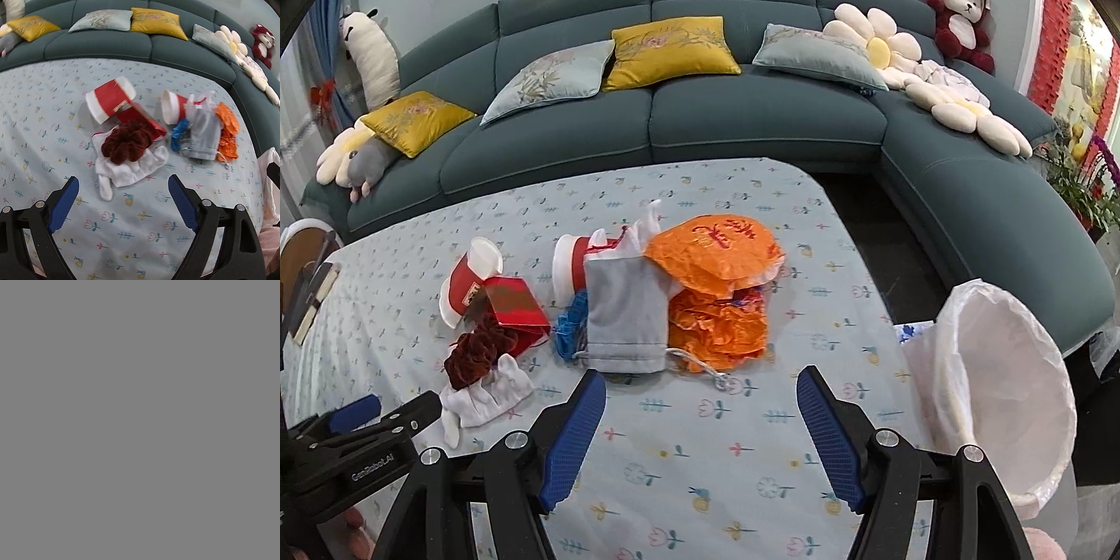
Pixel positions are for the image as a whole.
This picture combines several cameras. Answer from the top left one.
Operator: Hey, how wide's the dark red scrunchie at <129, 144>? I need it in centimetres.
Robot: 8.8 cm.
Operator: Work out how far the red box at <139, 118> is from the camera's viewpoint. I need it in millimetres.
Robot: 230 mm.
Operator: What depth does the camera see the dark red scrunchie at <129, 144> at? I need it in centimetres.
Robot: 19.1 cm.
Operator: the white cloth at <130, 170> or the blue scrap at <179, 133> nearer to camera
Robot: The white cloth.
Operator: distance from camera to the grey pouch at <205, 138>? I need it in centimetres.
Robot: 21.6 cm.
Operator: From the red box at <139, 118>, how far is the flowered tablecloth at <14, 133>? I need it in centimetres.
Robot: 27.1 cm.
